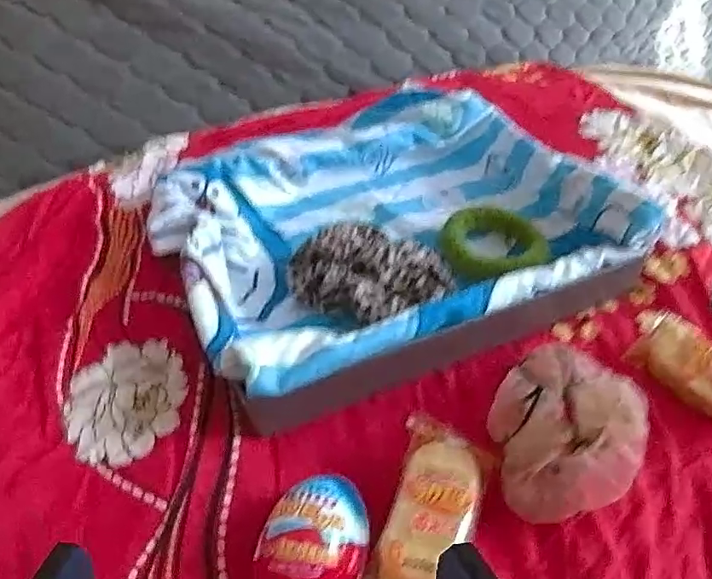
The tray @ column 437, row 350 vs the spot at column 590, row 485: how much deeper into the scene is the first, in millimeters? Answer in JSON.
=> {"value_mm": 69}
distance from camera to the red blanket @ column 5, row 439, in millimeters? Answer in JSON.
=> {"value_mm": 257}
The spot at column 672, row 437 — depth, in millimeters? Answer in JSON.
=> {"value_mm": 267}
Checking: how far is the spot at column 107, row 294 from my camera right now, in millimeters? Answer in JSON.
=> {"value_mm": 358}
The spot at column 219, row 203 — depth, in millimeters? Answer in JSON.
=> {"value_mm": 398}
